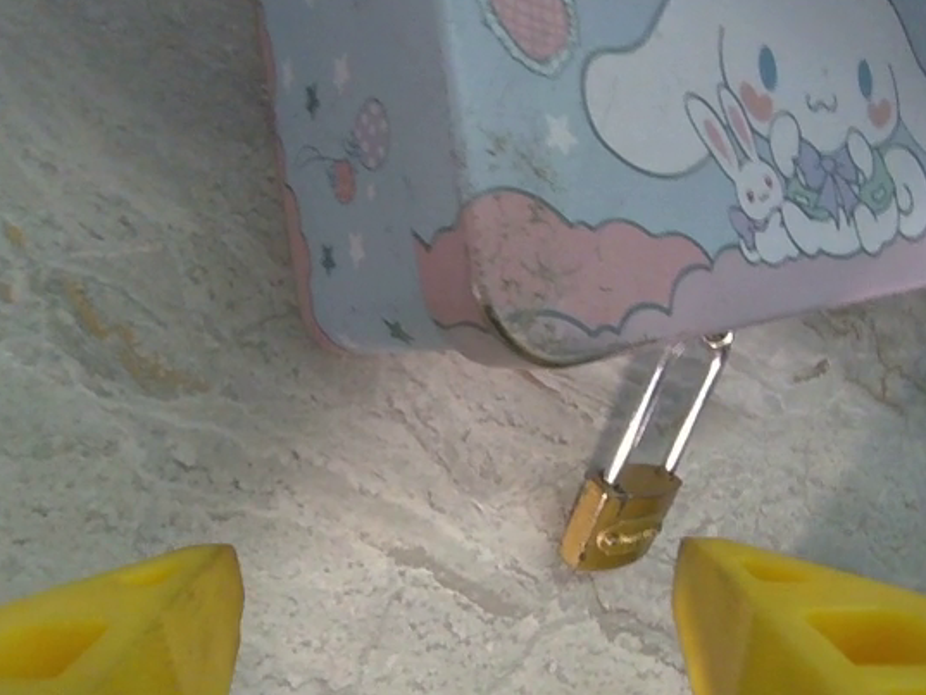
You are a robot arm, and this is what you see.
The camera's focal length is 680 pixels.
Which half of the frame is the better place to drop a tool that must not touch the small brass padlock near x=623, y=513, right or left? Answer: left
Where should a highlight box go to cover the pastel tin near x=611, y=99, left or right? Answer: right
